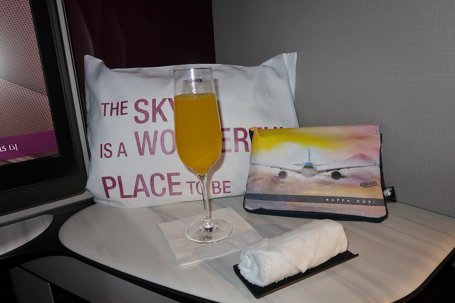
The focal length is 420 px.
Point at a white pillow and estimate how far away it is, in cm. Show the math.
Location: (153, 116)
Opposite edges: (92, 153), (292, 96)
Span in the image = √((292 − 92)² + (153 − 96)²) = 208 px
Physical span ≈ 35.3 cm
Depth = focal length × physical span ÷ span in the image = 420 × 35.3 ÷ 208 = 71.3 cm
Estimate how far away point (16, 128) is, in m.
0.613
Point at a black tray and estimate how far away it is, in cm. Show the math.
Location: (295, 277)
Opposite edges: (247, 287), (357, 255)
Span in the image = √((357 − 247)² + (287 − 255)²) = 115 px
Physical span ≈ 13.5 cm
Depth = focal length × physical span ÷ span in the image = 420 × 13.5 ÷ 115 = 49.3 cm
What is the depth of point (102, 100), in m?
0.719
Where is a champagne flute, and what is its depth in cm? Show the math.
Location: (198, 141)
Opposite edges: (191, 69), (209, 242)
Span in the image = √((209 − 191)² + (242 − 69)²) = 174 px
Physical span ≈ 24.1 cm
Depth = focal length × physical span ÷ span in the image = 420 × 24.1 ÷ 174 = 58.2 cm
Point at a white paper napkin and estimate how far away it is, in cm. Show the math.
Location: (211, 249)
Opposite edges: (168, 243), (257, 232)
Span in the image = √((257 − 168)² + (243 − 232)²) = 90 px
Physical span ≈ 12.4 cm
Depth = focal length × physical span ÷ span in the image = 420 × 12.4 ÷ 90 = 57.9 cm
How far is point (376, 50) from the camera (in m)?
0.668
